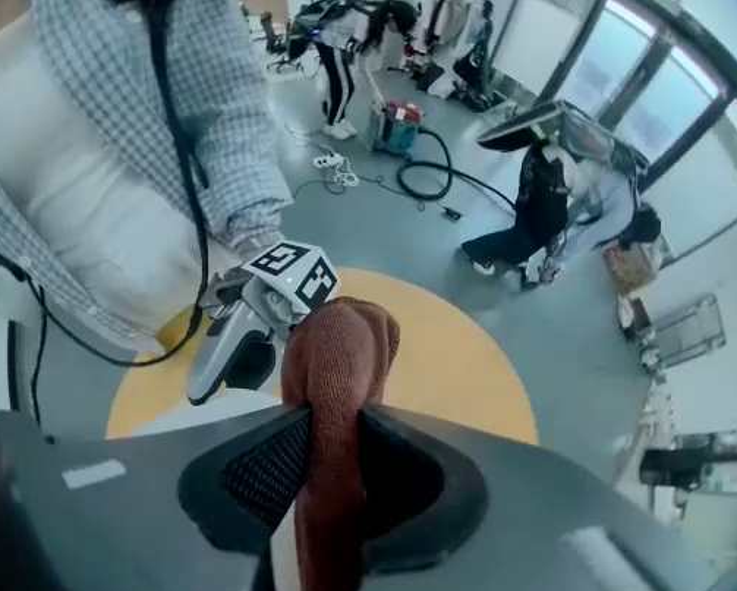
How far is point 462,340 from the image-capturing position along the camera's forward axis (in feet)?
1.556

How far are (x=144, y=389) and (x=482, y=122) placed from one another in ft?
12.638

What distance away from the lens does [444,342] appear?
466 millimetres

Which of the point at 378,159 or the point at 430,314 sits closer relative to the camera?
the point at 430,314

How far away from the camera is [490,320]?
1.370 meters

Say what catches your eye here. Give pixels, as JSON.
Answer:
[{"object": "cloth", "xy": [345, 355]}]

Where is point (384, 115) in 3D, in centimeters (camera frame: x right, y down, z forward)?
(17.1, -148.8, 154.1)

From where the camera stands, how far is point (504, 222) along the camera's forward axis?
1713mm

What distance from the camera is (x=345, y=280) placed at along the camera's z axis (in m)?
0.481

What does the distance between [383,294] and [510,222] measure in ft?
6.047

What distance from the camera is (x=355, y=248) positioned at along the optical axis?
4.576 ft

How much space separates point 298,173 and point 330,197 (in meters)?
0.376

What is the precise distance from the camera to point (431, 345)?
1.504 ft

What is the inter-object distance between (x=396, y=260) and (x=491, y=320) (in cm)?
73.8

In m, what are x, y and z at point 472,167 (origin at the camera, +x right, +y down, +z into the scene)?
(1.049, -1.244, 1.937)

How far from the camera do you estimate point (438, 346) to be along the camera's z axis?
0.460 m

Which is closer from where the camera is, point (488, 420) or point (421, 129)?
point (488, 420)
